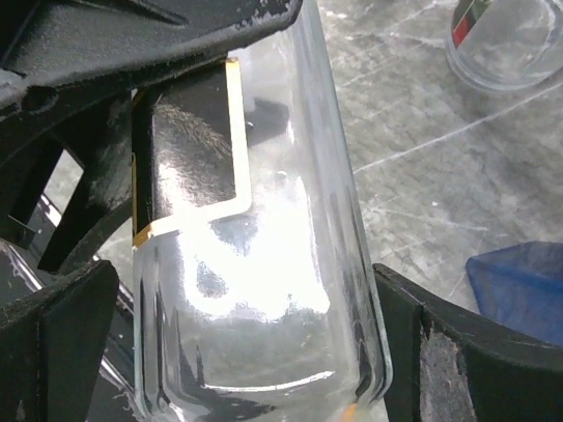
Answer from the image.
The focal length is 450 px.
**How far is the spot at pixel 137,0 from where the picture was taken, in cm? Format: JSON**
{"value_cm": 12.4}

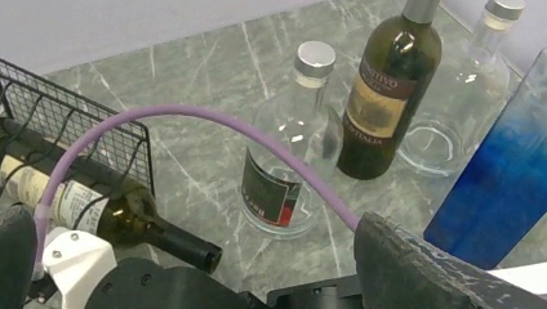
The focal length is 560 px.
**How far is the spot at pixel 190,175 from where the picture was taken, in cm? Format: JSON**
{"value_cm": 66.2}

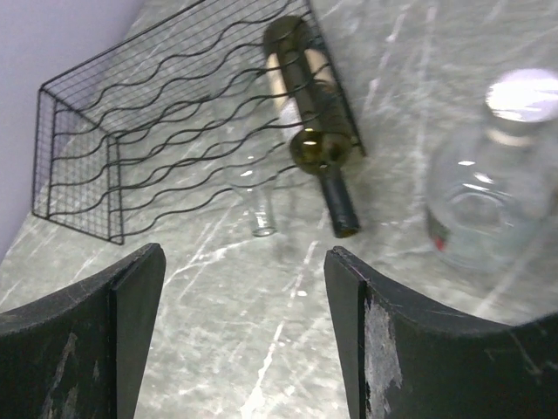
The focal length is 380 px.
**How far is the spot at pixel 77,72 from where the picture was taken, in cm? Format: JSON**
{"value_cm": 67.5}

